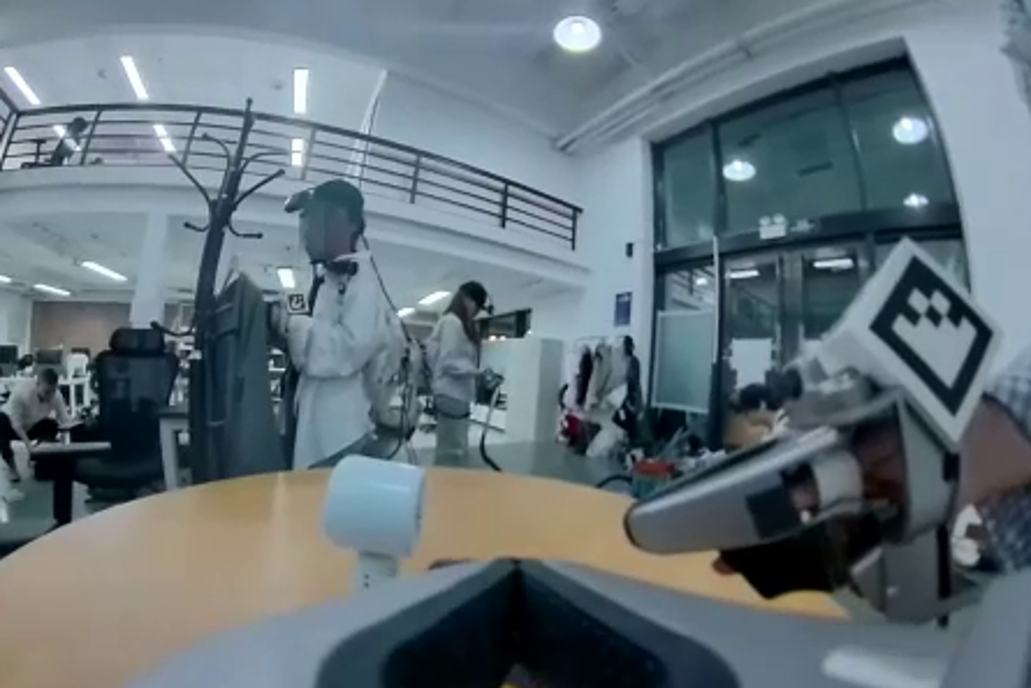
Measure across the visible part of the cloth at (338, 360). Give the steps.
Real size ≈ 28.8 cm
Opposite edges: (292, 363), (389, 358)
Size in pixels = √((389 - 292)² + (363 - 358)²) = 97 px
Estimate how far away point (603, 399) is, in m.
4.058
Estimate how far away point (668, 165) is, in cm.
381.6
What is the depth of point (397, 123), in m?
3.366
